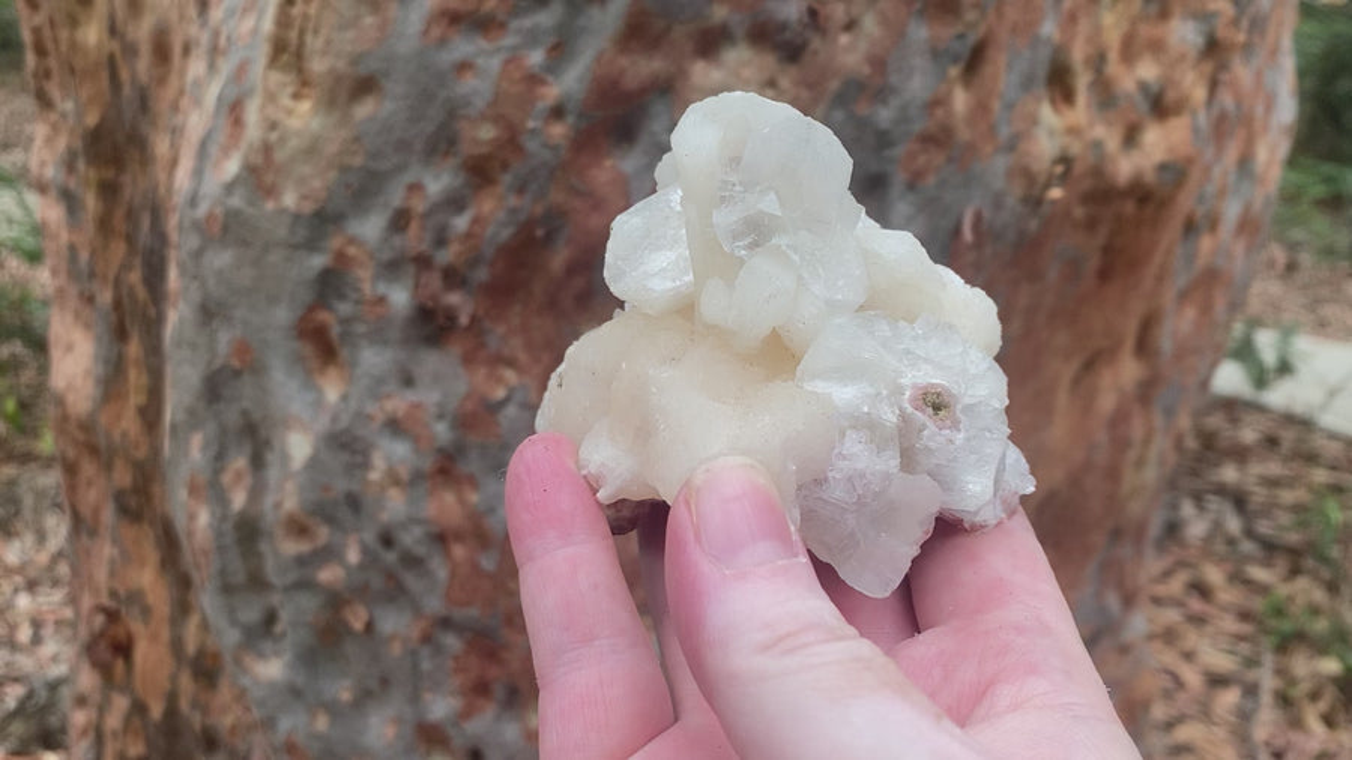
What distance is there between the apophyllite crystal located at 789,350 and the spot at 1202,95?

approx. 17.9 cm

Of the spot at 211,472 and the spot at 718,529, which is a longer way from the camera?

the spot at 211,472

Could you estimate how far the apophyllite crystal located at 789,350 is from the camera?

approx. 28.9 cm

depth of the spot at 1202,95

approx. 42.0 cm

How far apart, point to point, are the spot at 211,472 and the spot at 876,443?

approx. 14.7 cm

